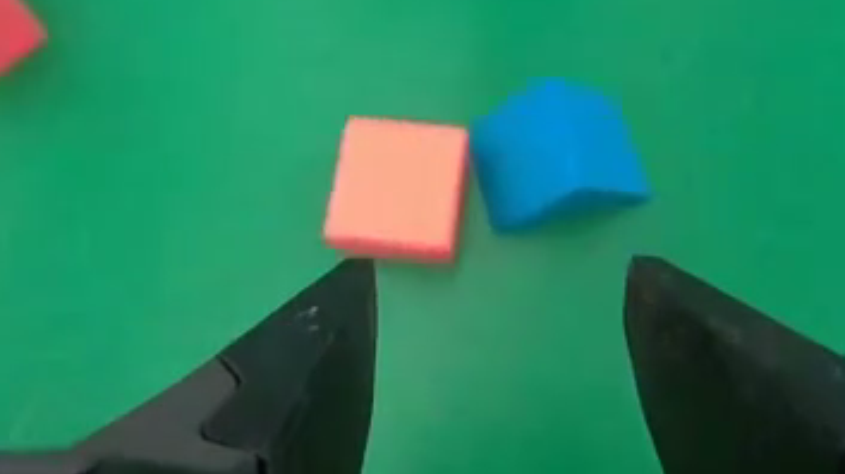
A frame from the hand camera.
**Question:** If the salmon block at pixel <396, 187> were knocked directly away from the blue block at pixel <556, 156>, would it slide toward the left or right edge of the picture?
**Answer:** Left

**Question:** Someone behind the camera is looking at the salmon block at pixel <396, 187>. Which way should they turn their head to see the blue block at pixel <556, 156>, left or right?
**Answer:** Right

